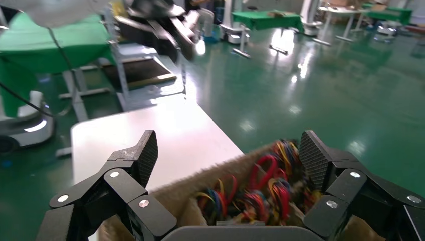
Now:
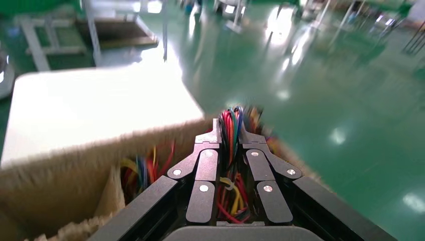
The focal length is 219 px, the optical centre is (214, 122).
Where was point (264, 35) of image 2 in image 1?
[270, 55]
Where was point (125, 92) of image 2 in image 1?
[162, 128]
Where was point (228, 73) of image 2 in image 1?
[241, 96]
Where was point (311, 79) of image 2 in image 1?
[323, 92]
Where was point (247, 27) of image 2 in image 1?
[252, 50]
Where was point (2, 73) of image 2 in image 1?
[43, 121]
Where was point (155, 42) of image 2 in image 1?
[174, 78]
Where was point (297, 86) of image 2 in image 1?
[310, 101]
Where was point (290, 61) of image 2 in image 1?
[298, 77]
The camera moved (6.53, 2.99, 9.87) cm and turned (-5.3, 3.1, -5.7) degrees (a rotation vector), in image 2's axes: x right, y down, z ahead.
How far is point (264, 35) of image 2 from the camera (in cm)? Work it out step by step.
Same point in image 1: (270, 55)
Lens distortion: small
Corrected for the turn = (270, 55) rotated by (5.3, -3.1, 5.7) degrees = (267, 39)
Shift in y = 39 - 35 = 4 px, too small to triangulate
Depth ~ 339.8 cm
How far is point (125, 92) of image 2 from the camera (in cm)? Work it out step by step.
Same point in image 1: (162, 128)
Lens distortion: small
Corrected for the turn = (162, 128) rotated by (5.3, -3.1, 5.7) degrees = (150, 102)
Shift in x = 150 - 125 = 25 px
Pixels from centre = 150 - 214 = -64 px
Depth = (focal length * move right - pixels from centre * move ahead) / shift = (219 * 6.53 - (-64) * 9.87) / 25 = (1430.07 - (-631.68)) / 25 = 2061.75 / 25 = 82.5 cm
